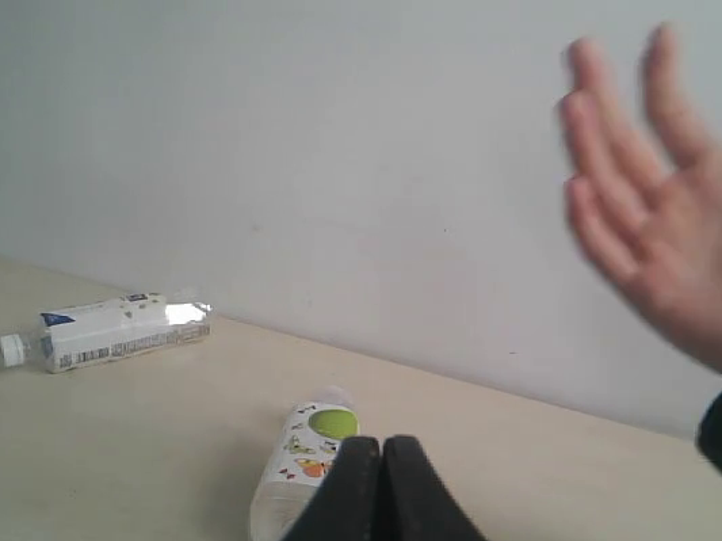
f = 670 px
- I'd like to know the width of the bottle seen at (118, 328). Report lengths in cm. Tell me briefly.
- The bottle seen at (118, 328) is approximately 6.1 cm in width.
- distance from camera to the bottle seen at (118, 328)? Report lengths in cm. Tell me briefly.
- From the lens, the bottle seen at (118, 328) is about 69.4 cm away.
